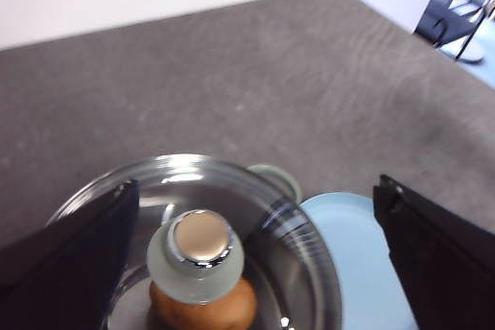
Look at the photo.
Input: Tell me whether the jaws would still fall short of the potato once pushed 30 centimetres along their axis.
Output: No
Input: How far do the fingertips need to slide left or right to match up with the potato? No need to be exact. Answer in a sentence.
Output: It's 2 centimetres to the left.
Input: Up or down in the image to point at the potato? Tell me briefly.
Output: Direction: down.
